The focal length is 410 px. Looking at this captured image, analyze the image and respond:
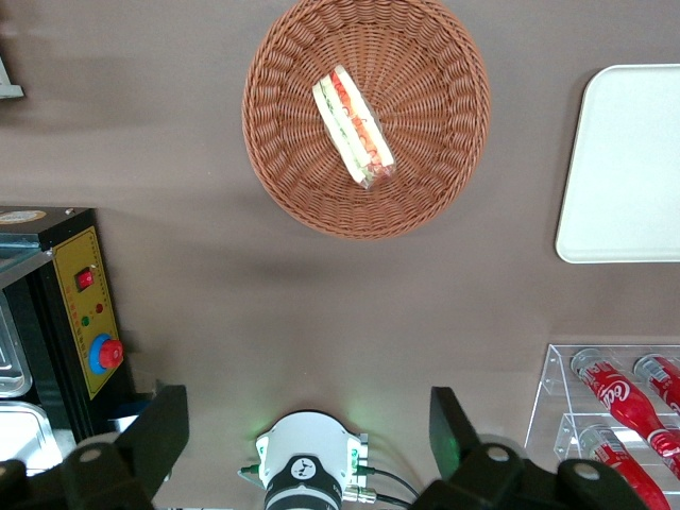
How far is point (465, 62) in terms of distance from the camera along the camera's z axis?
1.525 feet

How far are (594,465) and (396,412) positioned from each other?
26.47 inches

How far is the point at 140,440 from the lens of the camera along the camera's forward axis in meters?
0.114

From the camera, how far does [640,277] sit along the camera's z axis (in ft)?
2.053

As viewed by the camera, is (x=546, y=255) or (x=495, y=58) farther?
(x=546, y=255)

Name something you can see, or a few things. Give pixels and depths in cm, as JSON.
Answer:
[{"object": "sandwich", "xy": [354, 125], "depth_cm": 45.5}, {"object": "basket", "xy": [287, 180], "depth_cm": 53.7}, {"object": "tray", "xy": [627, 160], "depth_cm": 55.7}]

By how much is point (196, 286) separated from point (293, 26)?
38.9 cm

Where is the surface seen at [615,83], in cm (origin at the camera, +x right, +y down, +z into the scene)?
(34.6, -22.4, 51.9)

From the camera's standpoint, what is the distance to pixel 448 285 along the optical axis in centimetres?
63.2

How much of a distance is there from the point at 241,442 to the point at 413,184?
1.833ft

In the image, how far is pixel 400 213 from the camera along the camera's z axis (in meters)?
0.551

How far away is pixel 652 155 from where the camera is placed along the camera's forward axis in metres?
0.554

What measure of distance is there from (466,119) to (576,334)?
1.328 feet

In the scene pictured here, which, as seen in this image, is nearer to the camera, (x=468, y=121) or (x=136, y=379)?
(x=468, y=121)

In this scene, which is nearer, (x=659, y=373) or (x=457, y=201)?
(x=457, y=201)

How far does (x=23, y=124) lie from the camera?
0.541 metres

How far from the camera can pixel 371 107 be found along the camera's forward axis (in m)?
0.474

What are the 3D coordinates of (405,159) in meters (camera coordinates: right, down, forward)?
(0.083, -0.133, 0.545)
